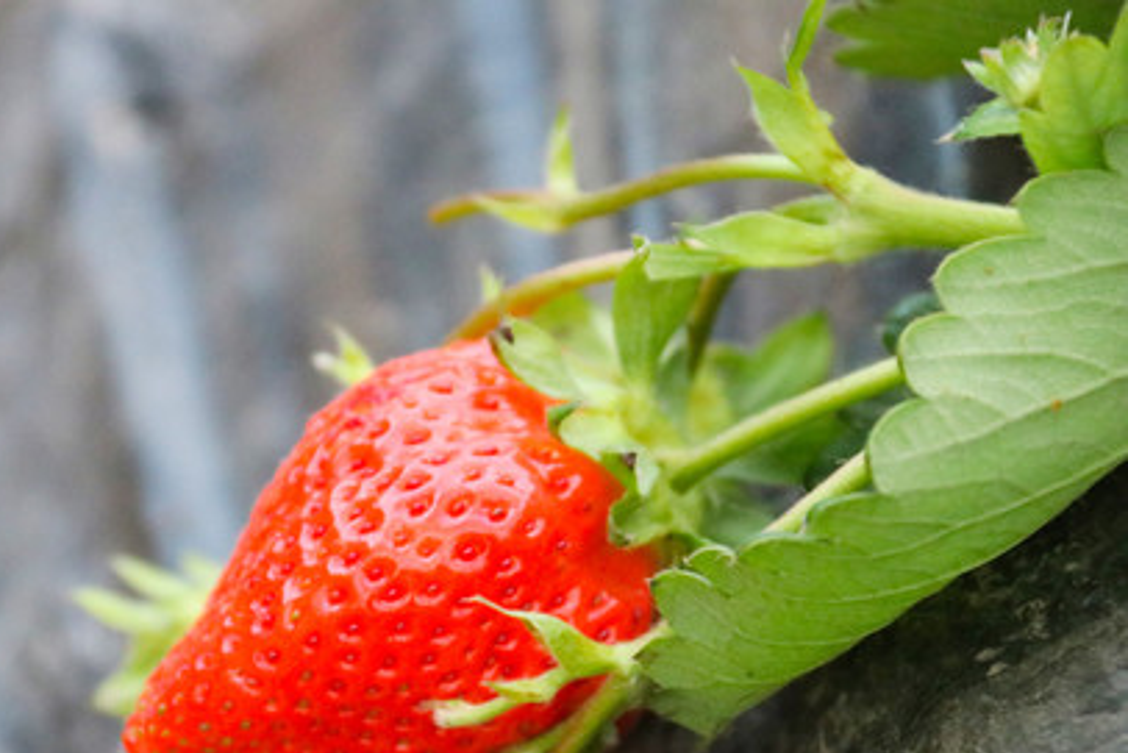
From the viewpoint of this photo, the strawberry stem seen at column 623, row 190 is 21.4 cm away.
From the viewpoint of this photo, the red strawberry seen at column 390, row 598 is 19.9 cm away.
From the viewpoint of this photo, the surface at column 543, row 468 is 20.0 cm away.
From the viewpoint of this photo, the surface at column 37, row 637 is 30.0 cm away.
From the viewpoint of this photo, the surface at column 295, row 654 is 20.2 cm away.
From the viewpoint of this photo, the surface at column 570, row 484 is 20.0 cm away.
